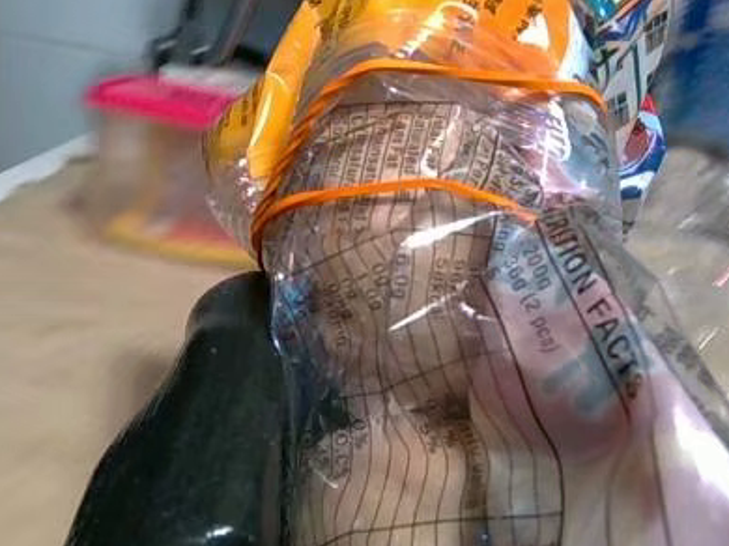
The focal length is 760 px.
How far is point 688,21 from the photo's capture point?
0.165 m

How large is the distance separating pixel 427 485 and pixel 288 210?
31mm

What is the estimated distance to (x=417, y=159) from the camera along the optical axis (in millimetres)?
72

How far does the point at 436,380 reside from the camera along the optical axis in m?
0.064

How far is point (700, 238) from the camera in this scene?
17.2cm

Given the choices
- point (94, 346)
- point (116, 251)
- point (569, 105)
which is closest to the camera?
point (569, 105)

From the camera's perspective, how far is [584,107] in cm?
8.4

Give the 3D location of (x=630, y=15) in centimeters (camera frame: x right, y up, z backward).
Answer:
(3.6, 3.5, -10.1)

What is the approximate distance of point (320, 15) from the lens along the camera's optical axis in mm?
100

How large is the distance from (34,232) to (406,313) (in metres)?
0.285

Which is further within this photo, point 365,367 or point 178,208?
point 178,208

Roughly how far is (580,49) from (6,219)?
29.7cm

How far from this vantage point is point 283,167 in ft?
0.277

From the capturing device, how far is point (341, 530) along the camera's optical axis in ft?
0.208

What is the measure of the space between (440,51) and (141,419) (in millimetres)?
48

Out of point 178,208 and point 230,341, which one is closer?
point 230,341

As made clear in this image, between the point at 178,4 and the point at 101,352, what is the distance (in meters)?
0.463

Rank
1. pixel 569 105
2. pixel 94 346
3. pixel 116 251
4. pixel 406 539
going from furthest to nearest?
pixel 116 251
pixel 94 346
pixel 569 105
pixel 406 539

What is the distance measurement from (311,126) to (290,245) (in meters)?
0.015

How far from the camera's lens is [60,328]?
23.6 cm

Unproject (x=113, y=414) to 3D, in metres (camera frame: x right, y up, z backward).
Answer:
(-0.065, -0.036, -0.196)

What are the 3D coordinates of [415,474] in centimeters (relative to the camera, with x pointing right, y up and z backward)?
(0.4, -1.6, -6.3)

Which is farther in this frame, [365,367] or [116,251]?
[116,251]
